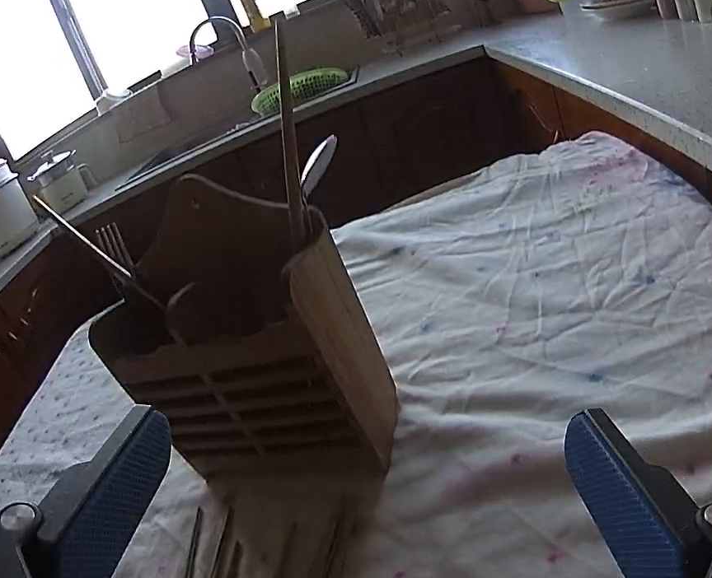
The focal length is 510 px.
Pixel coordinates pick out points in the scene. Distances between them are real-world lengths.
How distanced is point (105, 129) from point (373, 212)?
3.867ft

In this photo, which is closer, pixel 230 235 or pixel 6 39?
pixel 230 235

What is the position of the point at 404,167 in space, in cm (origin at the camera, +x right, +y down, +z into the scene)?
(13.1, -33.1, 135.2)

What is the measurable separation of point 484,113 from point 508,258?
100.9 centimetres

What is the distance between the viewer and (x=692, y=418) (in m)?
0.201

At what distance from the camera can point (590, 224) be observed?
0.375m

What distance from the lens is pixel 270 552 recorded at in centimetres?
24.0

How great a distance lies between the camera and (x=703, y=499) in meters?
0.167

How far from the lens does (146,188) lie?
129.4cm

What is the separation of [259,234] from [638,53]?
638mm

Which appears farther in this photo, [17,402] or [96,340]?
[17,402]

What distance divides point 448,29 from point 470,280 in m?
1.402

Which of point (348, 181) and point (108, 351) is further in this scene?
point (348, 181)

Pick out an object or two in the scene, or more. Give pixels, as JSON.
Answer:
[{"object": "wooden chopstick", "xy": [286, 131]}, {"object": "fork", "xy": [119, 246]}, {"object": "spoon", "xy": [317, 172]}]

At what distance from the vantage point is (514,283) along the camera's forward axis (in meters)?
0.353

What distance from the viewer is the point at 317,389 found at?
0.771ft

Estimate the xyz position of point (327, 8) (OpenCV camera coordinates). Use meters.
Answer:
(-0.101, -0.962, 1.552)

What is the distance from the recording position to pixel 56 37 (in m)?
1.695
